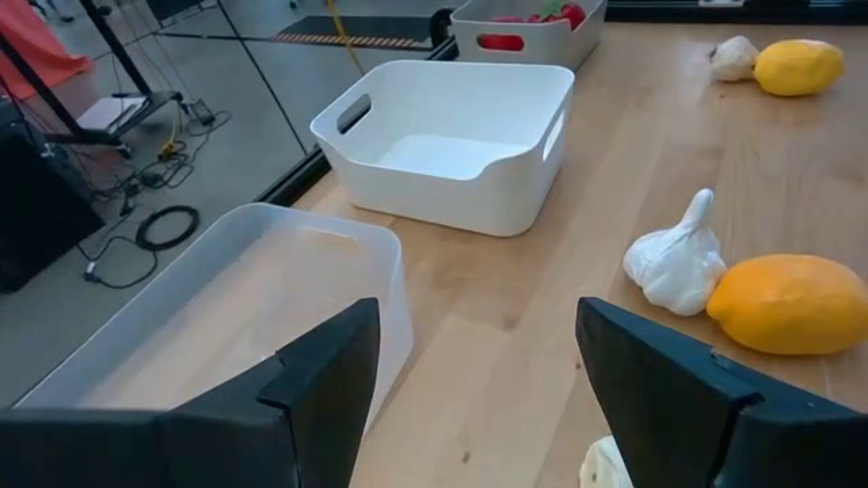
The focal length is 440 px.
Input: Would the yellow lemon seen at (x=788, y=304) need to be nudged right or left to be horizontally centred in the image? Answer in JSON.
Output: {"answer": "left"}
Input: Which way — left or right — should the gripper slide to avoid the garlic bulb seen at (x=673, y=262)? Answer in JSON.
Output: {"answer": "left"}
